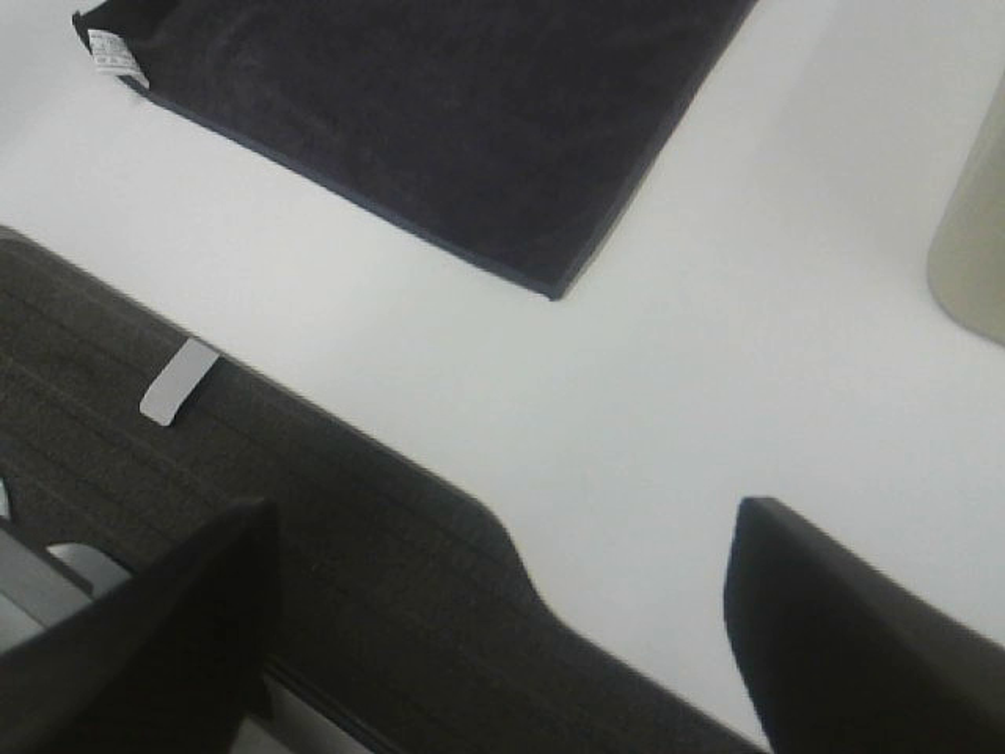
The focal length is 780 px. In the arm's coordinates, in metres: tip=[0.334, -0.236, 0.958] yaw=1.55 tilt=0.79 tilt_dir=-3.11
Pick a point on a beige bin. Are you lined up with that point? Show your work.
Beige bin: pixel (974, 236)
Spot straight below the gripper: (519, 688)
Gap right in the picture: about 0.189 m
Gap up in the picture: about 0.153 m
Picture right, in the arm's axes = (cos(yaw), sin(yaw)) = (cos(1.55), sin(1.55)) = (0.021, 1.000)
Picture up, in the arm's axes = (-sin(yaw), cos(yaw)) = (-1.000, 0.021)
Move = gap right * picture right + gap up * picture up = 0.189 * (0.021, 1.000) + 0.153 * (-1.000, 0.021) = (-0.149, 0.192) m
New position = tip + move = (0.334, -0.236) + (-0.149, 0.192) = (0.185, -0.044) m
Distance to move = sqrt((-0.149)^2 + 0.192^2) = 0.243 m
Lined up (within 0.02 m)? 0.243 >= 0.02, so no
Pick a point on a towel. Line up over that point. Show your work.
Towel: pixel (426, 110)
Spot straight below the gripper: (519, 688)
Gap right in the picture: about -0.046 m
Gap up in the picture: about 0.275 m
Picture right, in the arm's axes = (cos(yaw), sin(yaw)) = (cos(1.55), sin(1.55)) = (0.021, 1.000)
Picture up, in the arm's axes = (-sin(yaw), cos(yaw)) = (-1.000, 0.021)
Move = gap right * picture right + gap up * picture up = -0.046 * (0.021, 1.000) + 0.275 * (-1.000, 0.021) = (-0.276, -0.040) m
New position = tip + move = (0.334, -0.236) + (-0.276, -0.040) = (0.058, -0.276) m
Distance to move = sqrt((-0.276)^2 + (-0.040)^2) = 0.279 m
Lined up already (within 0.02 m)? 0.279 >= 0.02, so no
